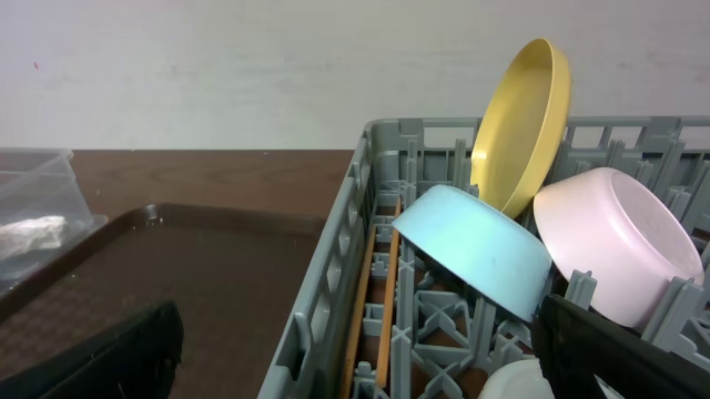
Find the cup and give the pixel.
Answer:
[517, 385]

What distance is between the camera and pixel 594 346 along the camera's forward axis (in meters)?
0.07

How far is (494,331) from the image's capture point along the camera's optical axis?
264 millimetres

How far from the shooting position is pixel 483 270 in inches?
8.52

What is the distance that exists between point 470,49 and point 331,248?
1.334ft

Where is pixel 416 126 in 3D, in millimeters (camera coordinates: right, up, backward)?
(79, 87, -440)

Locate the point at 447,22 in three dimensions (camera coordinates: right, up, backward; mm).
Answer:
(134, 244, -499)

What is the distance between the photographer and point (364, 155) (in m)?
0.37

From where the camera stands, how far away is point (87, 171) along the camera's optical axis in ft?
2.03

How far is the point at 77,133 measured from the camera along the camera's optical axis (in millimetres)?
701

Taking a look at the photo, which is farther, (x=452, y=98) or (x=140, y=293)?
(x=452, y=98)

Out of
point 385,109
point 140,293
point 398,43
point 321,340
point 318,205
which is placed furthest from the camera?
point 385,109

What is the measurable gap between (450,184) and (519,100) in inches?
5.03

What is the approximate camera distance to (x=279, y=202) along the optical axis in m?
0.48

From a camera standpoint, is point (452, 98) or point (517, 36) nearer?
point (517, 36)

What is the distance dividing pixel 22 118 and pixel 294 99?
22.37 inches

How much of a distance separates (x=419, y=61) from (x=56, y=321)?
0.53 meters

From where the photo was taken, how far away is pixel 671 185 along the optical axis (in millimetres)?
408
